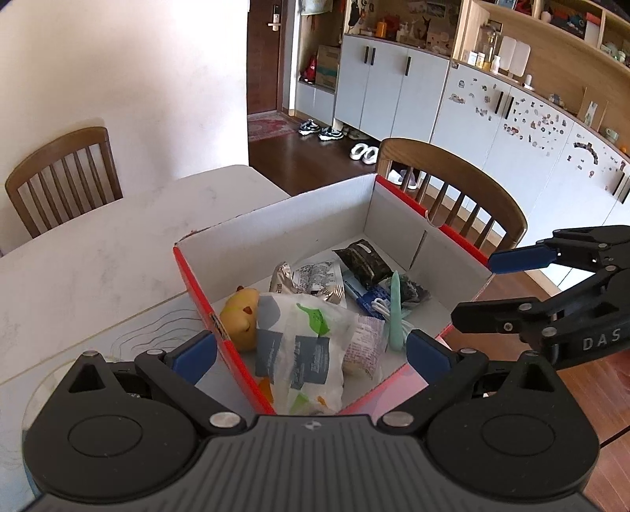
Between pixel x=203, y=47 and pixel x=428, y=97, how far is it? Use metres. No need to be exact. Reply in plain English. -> Pixel x=428, y=97 and pixel x=203, y=47 sit about 1.4 metres from each other.
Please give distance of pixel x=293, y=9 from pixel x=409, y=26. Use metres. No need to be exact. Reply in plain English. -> The real-world distance between pixel x=293, y=9 and pixel x=409, y=26 is approximately 1.1 metres.
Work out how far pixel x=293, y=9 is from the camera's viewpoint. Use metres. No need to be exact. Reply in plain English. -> From the viewpoint of this photo, pixel x=293, y=9 is 2.0 metres away.
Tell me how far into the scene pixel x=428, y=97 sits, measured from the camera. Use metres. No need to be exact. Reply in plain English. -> Pixel x=428, y=97 sits 1.6 metres from the camera.
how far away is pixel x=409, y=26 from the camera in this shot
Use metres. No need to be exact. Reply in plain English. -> In this image, the depth of pixel x=409, y=26 is roughly 1.6 metres.
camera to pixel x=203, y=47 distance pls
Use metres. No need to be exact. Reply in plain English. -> The z-distance from the camera to pixel x=203, y=47 is 0.8 metres.
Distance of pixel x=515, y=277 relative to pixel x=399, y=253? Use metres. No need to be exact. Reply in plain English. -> In the real scene, pixel x=399, y=253 and pixel x=515, y=277 are separated by 1.5 metres, point to point.
